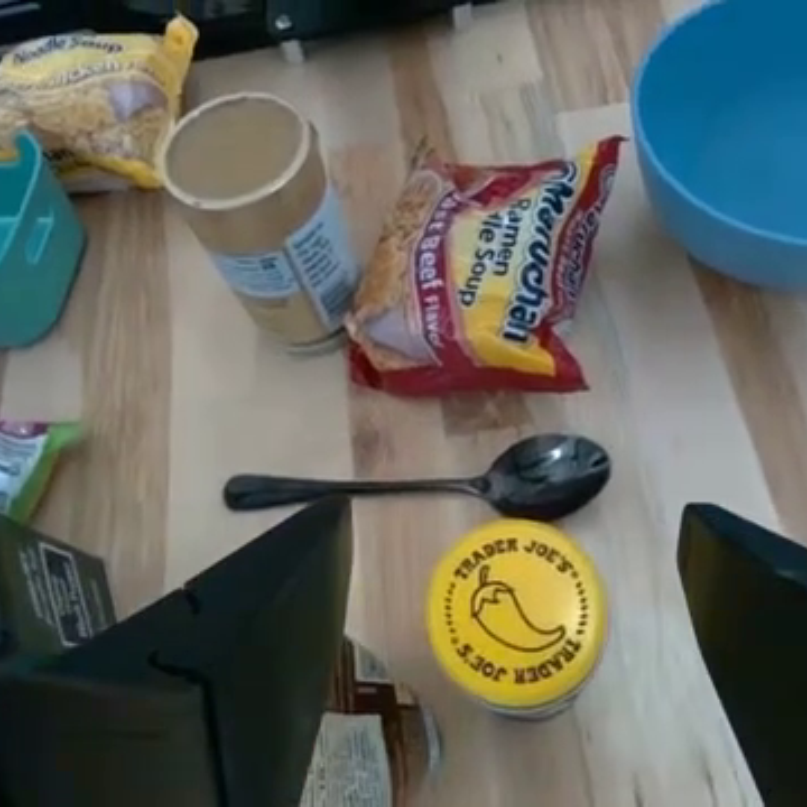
### If this were one lens of a stereo pair, which would show the larger disparity between left and right images: the yellow lid or the beef flavor ramen packet at (474, 281)?
The yellow lid

### Starting at the camera, which would the arm touch after the longer straight move, the yellow lid or the beef flavor ramen packet at (474, 281)?
The beef flavor ramen packet

